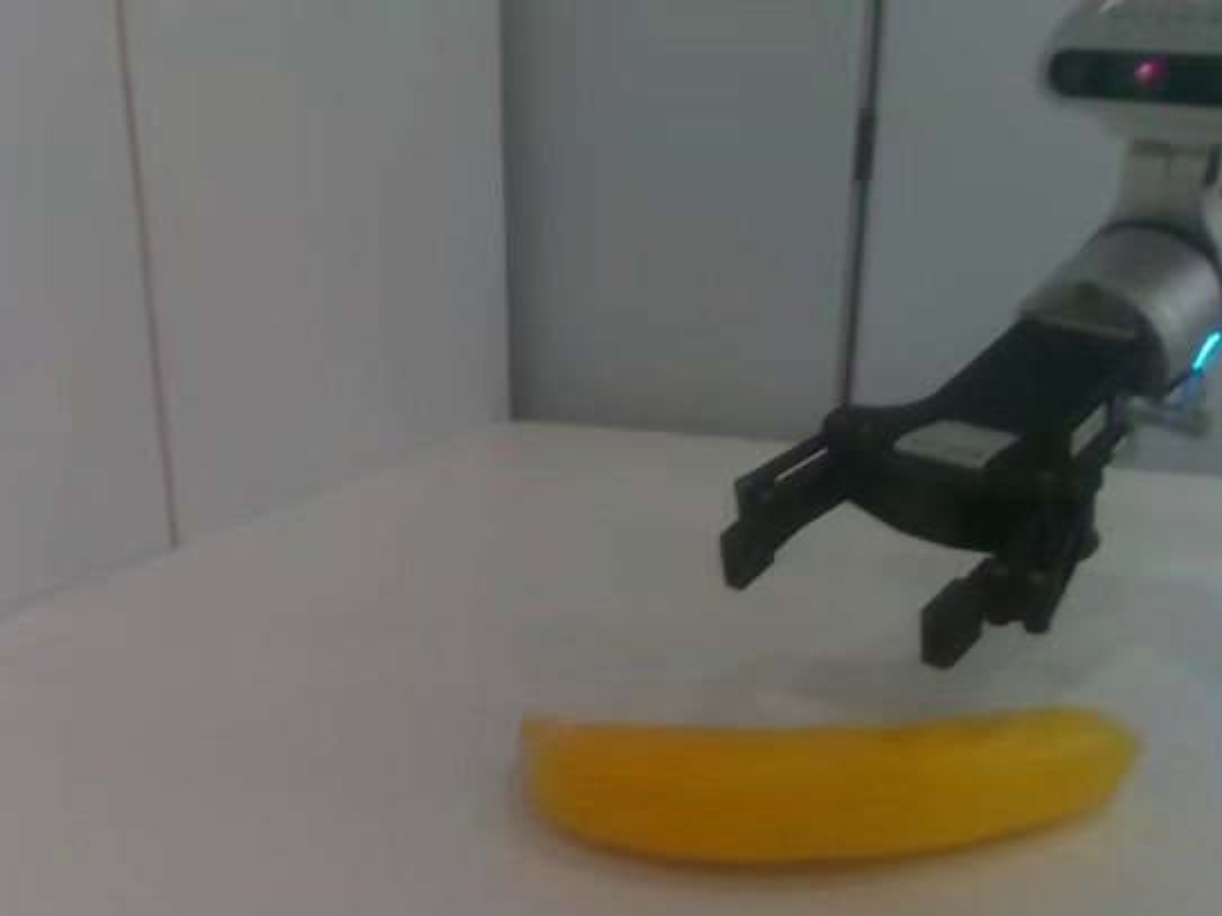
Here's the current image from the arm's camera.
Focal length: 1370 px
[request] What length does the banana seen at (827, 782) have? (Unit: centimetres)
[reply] 17.9
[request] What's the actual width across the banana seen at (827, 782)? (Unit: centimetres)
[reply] 3.7
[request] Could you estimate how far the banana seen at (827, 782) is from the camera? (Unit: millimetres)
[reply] 381
